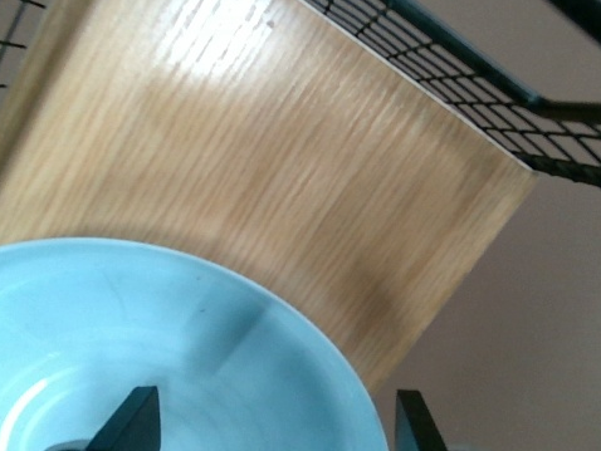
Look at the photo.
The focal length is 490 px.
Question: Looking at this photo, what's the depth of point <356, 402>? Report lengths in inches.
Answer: Approximately 6.2in.

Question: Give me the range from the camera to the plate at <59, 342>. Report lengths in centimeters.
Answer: Approximately 15.7cm.

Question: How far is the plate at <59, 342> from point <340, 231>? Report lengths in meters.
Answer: Approximately 0.097m.

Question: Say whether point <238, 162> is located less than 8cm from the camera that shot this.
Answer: No.

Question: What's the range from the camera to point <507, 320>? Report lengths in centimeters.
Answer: Approximately 34.7cm.

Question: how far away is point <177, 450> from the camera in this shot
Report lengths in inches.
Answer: Approximately 6.8in.

